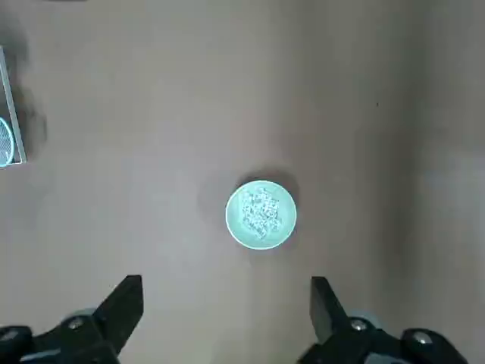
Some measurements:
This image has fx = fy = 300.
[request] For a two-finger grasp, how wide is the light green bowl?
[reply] approximately 13.6 centimetres
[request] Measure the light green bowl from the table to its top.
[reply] approximately 3.9 centimetres
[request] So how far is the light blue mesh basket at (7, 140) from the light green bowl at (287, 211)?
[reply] approximately 56.4 centimetres
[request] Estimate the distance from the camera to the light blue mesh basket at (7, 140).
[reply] approximately 56.7 centimetres
